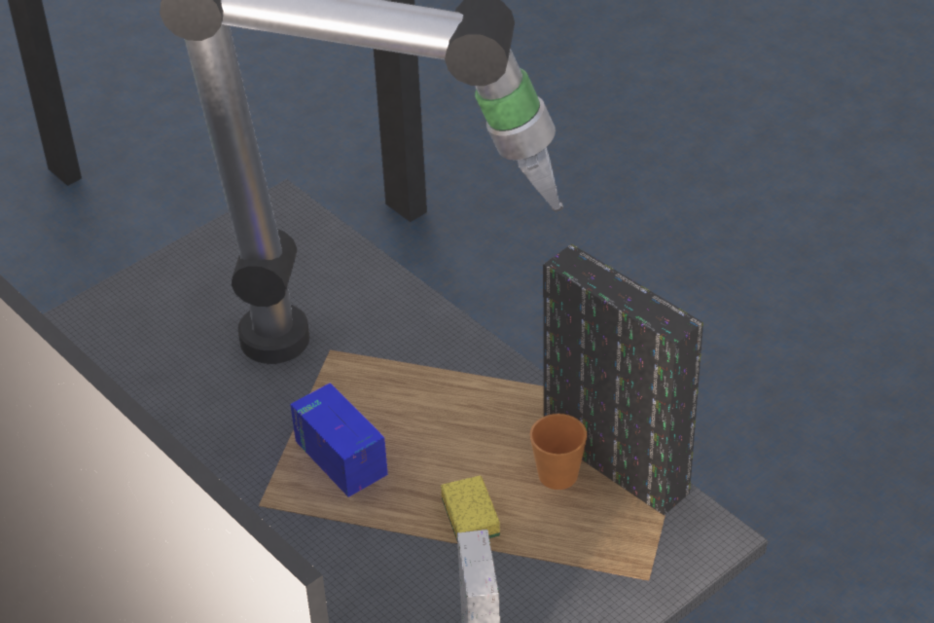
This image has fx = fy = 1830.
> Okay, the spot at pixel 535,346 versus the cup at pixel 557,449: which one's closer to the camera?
The cup at pixel 557,449.
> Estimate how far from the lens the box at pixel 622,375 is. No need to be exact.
2.3 m.
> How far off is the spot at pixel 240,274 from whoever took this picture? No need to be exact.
2.5 m.
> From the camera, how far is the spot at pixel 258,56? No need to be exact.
4.6 m.
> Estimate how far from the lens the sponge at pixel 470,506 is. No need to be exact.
2.4 m.
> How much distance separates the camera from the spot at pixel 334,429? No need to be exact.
2.4 m.
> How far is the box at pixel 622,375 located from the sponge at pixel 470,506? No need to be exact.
0.3 m.
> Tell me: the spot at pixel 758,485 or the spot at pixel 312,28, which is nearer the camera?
The spot at pixel 312,28.
